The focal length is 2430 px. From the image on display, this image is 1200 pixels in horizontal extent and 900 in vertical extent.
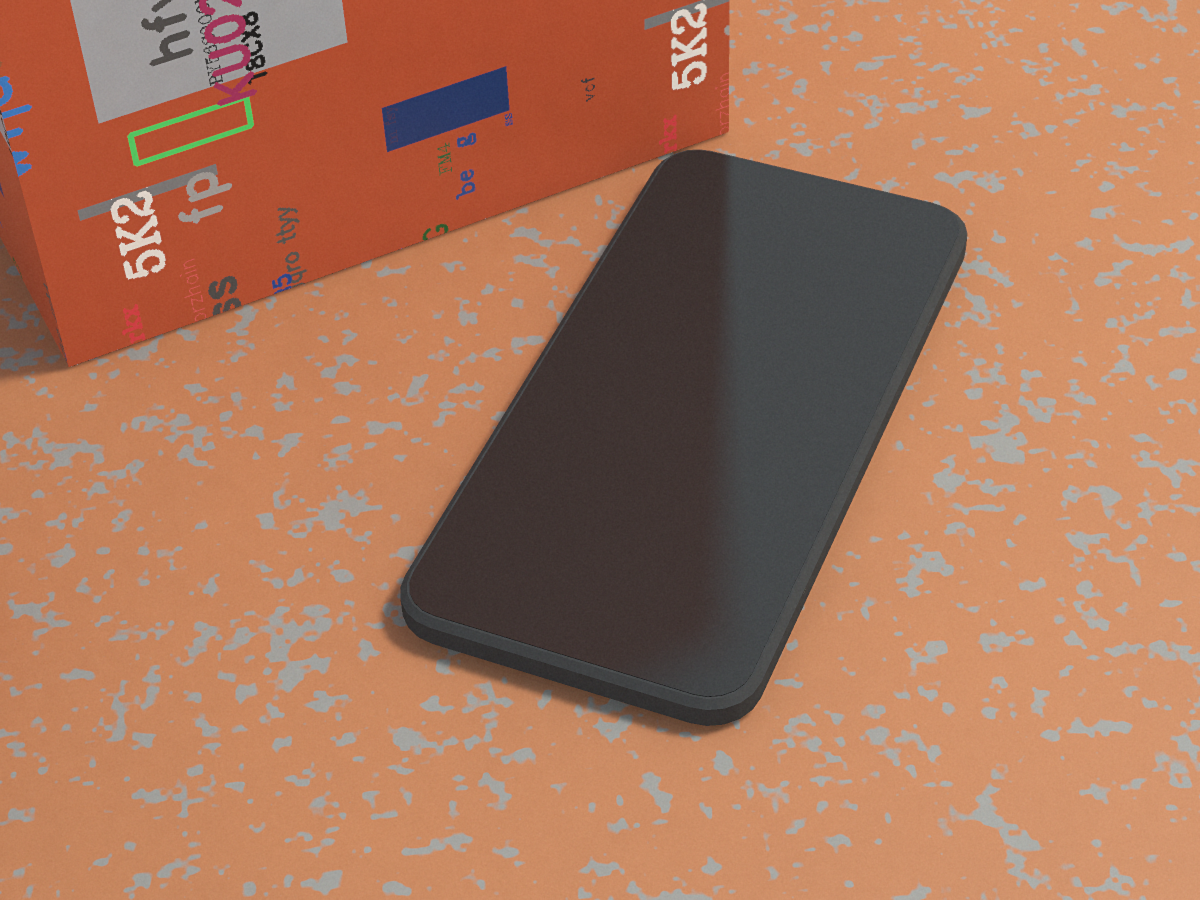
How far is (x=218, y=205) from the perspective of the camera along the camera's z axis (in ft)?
1.768

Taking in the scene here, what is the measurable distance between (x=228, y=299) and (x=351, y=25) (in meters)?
0.074

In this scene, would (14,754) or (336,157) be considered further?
(336,157)

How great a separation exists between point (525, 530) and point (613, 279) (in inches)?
3.09

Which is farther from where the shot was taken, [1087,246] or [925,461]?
[1087,246]

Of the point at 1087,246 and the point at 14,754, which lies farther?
the point at 1087,246

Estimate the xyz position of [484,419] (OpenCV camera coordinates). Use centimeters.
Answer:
(-2.5, -0.7, 53.4)

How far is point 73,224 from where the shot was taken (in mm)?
524

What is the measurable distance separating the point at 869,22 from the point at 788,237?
0.097m

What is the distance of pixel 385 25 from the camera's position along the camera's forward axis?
529 millimetres

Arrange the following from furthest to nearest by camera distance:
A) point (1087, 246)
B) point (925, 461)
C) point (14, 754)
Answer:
point (1087, 246), point (925, 461), point (14, 754)

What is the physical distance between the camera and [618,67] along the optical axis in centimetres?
56.9

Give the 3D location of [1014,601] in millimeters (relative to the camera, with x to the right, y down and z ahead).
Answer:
(84, 31, 493)

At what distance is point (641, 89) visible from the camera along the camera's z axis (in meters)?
0.577

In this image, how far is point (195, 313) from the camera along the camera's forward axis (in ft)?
1.825

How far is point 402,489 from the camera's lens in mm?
520

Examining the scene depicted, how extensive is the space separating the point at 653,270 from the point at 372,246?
6.7 centimetres

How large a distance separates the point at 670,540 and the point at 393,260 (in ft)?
0.383

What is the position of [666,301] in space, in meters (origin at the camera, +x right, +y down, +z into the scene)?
(0.015, -0.033, 0.547)

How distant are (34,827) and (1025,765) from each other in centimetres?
18.9

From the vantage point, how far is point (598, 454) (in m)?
0.514

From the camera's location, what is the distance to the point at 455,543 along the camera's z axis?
0.498 meters

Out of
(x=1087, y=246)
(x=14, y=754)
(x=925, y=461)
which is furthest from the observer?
(x=1087, y=246)
